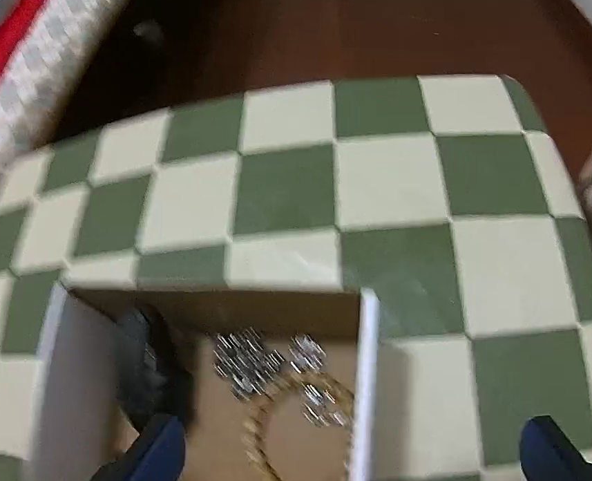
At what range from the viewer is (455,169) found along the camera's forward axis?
29.2cm

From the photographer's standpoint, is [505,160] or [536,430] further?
[505,160]

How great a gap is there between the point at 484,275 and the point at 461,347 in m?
0.050

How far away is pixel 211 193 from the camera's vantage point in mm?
322

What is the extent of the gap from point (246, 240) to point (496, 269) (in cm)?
16.8

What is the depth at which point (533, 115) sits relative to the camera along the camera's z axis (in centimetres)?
30.7

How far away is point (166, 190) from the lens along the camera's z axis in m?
0.335

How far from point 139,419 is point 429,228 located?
21.5 cm

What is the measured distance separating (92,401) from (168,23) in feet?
4.868

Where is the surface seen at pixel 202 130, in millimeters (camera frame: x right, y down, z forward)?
(-83, -97, 360)

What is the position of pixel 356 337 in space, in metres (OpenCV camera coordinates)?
(0.034, 0.055, 0.237)

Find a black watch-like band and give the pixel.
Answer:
(151, 376)

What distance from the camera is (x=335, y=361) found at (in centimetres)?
24.0

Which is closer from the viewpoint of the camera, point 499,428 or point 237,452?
point 499,428

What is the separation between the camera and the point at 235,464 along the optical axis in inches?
8.74

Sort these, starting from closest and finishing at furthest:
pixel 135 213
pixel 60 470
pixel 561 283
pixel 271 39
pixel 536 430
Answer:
pixel 536 430 → pixel 60 470 → pixel 561 283 → pixel 135 213 → pixel 271 39

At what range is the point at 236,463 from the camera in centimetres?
22.2

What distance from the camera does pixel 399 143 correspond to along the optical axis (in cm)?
31.2
